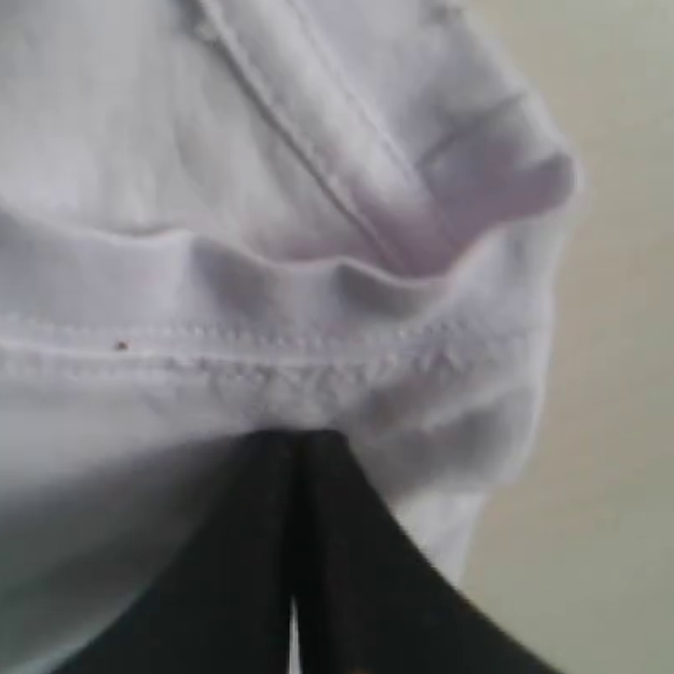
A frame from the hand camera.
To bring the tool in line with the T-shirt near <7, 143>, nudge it left.
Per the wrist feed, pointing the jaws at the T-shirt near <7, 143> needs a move up.
